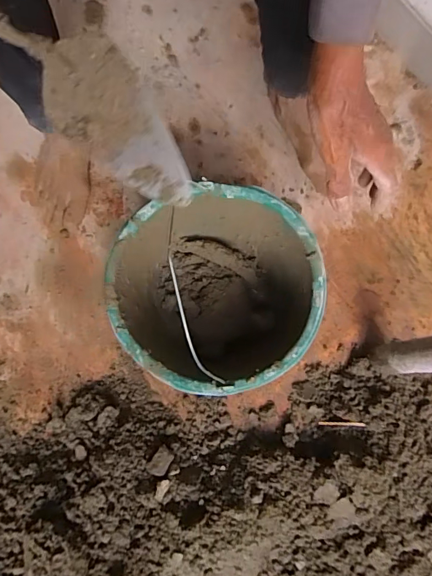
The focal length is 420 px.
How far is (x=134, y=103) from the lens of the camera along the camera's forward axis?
0.34 meters

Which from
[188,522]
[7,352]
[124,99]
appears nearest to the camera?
[124,99]

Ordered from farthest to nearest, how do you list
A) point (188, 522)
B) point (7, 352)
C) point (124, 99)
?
1. point (7, 352)
2. point (188, 522)
3. point (124, 99)

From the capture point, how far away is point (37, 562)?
56.0 centimetres

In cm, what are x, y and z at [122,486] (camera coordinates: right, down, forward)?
(-13.1, 27.8, 58.9)

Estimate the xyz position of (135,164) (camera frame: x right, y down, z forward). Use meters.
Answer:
(-0.070, -0.107, 0.363)

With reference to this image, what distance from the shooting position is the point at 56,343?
68.6 cm

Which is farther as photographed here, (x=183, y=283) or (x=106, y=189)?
(x=106, y=189)

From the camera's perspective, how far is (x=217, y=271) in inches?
26.69

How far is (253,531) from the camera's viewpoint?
58.5cm

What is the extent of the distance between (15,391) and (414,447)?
60.9 cm

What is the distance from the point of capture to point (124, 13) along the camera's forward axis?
2.648 ft

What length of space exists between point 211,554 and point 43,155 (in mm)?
681

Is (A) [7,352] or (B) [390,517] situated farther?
(A) [7,352]

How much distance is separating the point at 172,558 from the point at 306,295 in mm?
401

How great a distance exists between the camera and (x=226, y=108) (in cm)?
77.0

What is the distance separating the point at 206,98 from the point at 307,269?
421mm

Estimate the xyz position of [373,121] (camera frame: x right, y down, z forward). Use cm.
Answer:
(13.6, -14.4, 36.4)

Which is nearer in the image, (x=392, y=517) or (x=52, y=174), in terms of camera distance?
(x=392, y=517)

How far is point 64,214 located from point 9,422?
0.34m

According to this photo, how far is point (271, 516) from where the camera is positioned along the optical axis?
1.903 feet

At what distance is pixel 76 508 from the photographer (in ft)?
1.92

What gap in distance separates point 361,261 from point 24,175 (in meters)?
0.60
